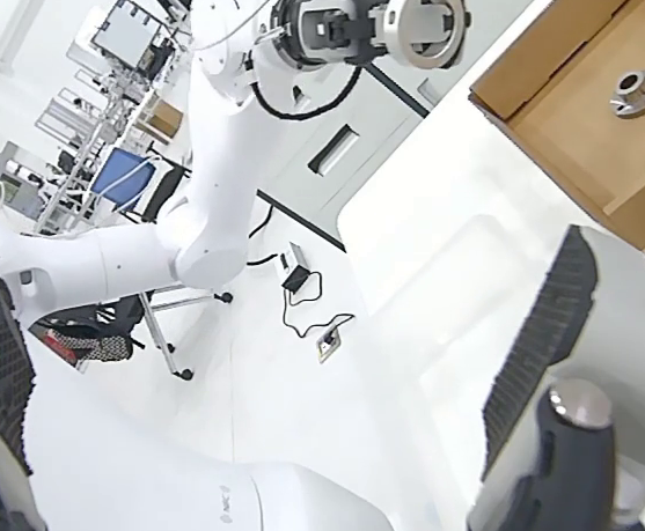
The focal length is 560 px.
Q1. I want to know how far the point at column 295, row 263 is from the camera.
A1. 8.4 ft

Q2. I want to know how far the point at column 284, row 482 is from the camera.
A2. 1.8 ft

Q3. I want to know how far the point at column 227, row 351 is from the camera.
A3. 10.3 ft

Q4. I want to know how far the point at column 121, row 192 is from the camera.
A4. 11.6 ft

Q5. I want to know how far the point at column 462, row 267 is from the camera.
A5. 2.2 ft

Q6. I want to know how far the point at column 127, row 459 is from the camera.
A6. 1.5 ft

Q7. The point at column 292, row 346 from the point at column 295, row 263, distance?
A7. 1.2 ft

